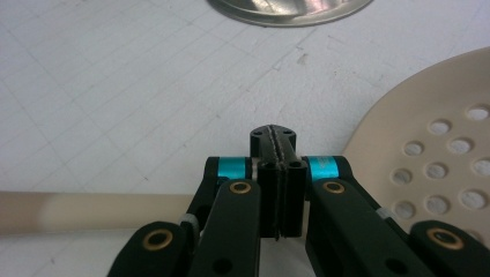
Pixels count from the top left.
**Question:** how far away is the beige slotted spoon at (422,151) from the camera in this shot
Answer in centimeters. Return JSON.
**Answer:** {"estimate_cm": 10.2}

